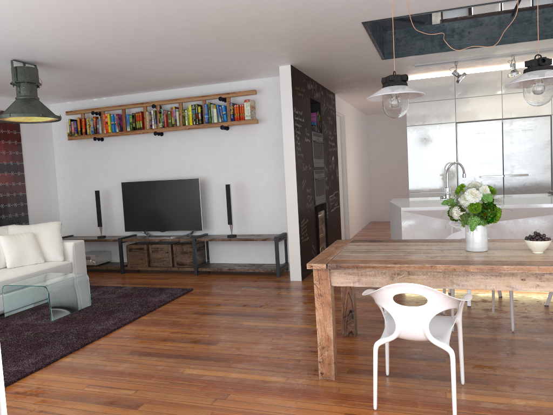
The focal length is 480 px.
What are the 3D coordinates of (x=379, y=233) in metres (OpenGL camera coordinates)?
(1.99, -0.51, -9.26)

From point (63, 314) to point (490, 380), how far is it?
12.4 ft

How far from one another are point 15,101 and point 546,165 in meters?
6.13

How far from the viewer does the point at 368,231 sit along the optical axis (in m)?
9.66

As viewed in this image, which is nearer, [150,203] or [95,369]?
[95,369]

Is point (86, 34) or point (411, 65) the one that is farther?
point (411, 65)

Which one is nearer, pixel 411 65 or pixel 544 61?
pixel 544 61

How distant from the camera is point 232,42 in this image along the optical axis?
4.40 meters

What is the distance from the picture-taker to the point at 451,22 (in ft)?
16.9

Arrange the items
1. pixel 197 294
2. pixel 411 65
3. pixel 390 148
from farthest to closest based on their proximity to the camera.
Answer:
pixel 390 148, pixel 411 65, pixel 197 294

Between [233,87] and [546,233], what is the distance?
402cm

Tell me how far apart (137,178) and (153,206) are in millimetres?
565

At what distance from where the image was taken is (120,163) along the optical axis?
6.96m

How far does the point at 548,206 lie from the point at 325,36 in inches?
101

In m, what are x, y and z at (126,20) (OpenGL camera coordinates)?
(-1.14, 1.42, -3.64)

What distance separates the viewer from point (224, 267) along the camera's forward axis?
246 inches

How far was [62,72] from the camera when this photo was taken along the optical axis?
524 cm

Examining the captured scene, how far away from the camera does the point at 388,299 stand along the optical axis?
2498 mm

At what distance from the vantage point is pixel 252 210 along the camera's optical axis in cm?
636

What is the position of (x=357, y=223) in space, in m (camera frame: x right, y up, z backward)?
(1.63, -0.33, -9.61)

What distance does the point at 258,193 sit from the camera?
6.31m

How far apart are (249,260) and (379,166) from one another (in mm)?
5803

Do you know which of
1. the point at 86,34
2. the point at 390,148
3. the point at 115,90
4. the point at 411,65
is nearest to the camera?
the point at 86,34
